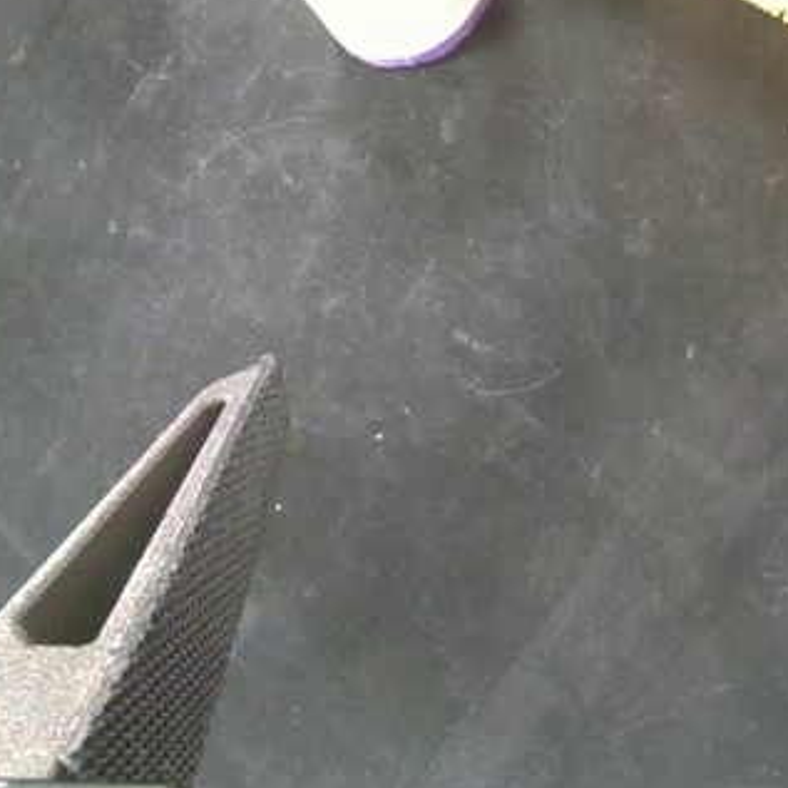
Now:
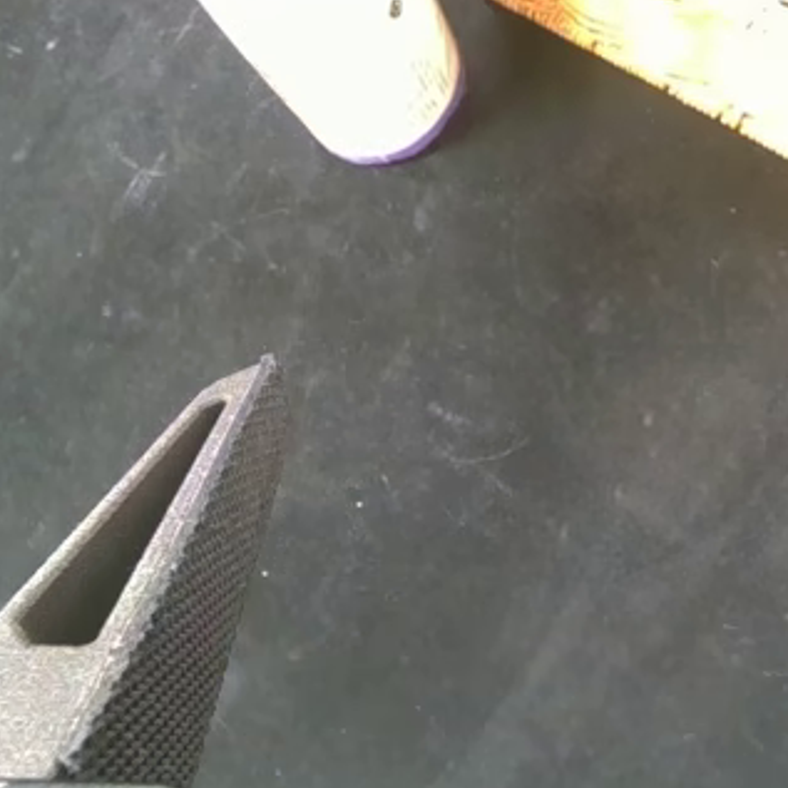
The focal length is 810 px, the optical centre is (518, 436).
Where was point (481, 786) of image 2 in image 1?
[503, 731]
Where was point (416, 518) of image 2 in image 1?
[439, 452]
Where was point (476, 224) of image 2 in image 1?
[507, 135]
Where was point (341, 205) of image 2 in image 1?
[362, 113]
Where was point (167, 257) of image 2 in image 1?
[176, 169]
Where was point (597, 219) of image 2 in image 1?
[641, 131]
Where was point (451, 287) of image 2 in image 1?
[479, 204]
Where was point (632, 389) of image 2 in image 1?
[674, 318]
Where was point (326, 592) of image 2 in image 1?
[345, 528]
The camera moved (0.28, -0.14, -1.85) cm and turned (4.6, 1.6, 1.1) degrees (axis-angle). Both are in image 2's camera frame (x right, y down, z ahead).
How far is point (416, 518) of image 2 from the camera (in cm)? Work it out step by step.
Match in image 1: (439, 452)
Lens distortion: small
Corrected for the turn = (439, 452) rotated by (-4.6, -1.6, -1.1) degrees = (417, 519)
Disparity in x = 417 − 416 = 1 px, too small to triangulate
Depth ≈ 29.5 cm
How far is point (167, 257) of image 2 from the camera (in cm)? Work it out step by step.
Match in image 1: (176, 169)
Lens distortion: small
Corrected for the turn = (176, 169) rotated by (-4.6, -1.6, -1.1) degrees = (153, 243)
Disparity in x = 153 − 167 = -14 px
Pixels from centre = 153 − 518 = -365 px
Depth = (focal length × move right − pixels from centre × move ahead) / disparity = (810 × 0.28 − (-365) × (-1.85)) / (-14) = (226.8 − 675.25) / (-14) = -448.45 / (-14) = 32.0 cm
